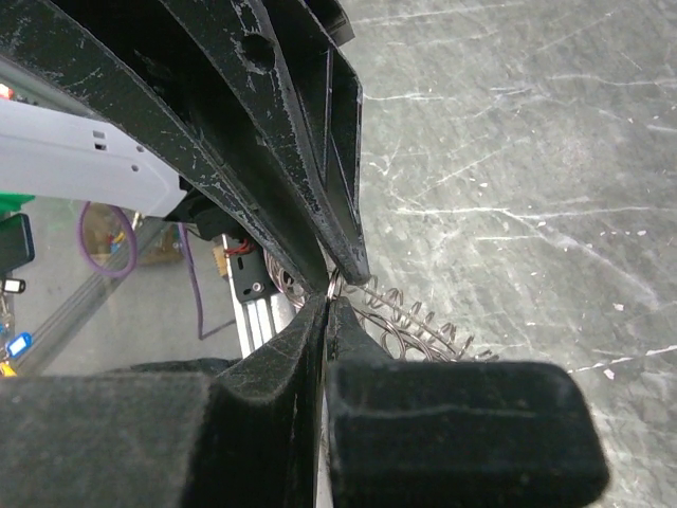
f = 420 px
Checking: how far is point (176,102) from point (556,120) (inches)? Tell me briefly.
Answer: The distance from point (176,102) to point (556,120) is 15.9in.
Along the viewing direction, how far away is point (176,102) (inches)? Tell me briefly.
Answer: From the viewpoint of this photo, point (176,102) is 4.4in away.
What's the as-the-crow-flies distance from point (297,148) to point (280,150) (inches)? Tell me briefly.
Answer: Between point (297,148) and point (280,150), the distance is 0.2in.
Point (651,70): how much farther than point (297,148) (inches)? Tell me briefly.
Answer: With point (297,148) set to zero depth, point (651,70) sits at 10.8in.
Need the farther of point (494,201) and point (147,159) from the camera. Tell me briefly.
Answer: Of the pair point (494,201) and point (147,159), the one farther out is point (494,201).
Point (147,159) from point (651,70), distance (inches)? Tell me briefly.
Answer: Between point (147,159) and point (651,70), the distance is 18.2in.
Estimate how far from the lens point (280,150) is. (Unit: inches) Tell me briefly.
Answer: In this image, the depth of point (280,150) is roughly 4.6in.
